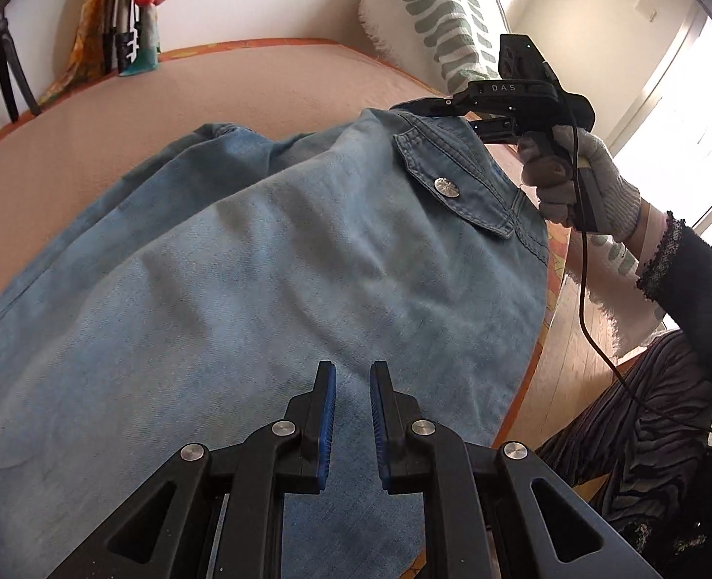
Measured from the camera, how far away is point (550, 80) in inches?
6.50

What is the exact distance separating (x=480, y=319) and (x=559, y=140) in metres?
0.18

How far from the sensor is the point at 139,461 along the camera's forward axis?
0.09 metres

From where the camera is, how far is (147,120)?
0.641 ft

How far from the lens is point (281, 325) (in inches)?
5.85

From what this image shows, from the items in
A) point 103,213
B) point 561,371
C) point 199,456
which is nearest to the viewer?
point 199,456

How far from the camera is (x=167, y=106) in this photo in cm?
21.5

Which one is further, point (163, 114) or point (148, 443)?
point (163, 114)

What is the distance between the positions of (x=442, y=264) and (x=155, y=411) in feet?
0.63

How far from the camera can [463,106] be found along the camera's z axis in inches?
8.70

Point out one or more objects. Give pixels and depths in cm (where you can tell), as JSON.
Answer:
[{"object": "bed", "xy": [114, 130]}, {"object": "striped white-and-green pillow", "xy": [437, 23]}, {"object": "metal button", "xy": [445, 186], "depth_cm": 22.6}]

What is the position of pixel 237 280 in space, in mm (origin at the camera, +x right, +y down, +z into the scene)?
(-61, -5, 147)

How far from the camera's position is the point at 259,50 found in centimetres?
37.9

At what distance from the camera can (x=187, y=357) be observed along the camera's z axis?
125 mm

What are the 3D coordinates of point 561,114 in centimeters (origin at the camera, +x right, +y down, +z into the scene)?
(17.8, -15.2, 18.2)

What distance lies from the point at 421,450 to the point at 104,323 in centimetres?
15.7

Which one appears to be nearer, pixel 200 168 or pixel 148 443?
pixel 148 443

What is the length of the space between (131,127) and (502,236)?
0.34 m
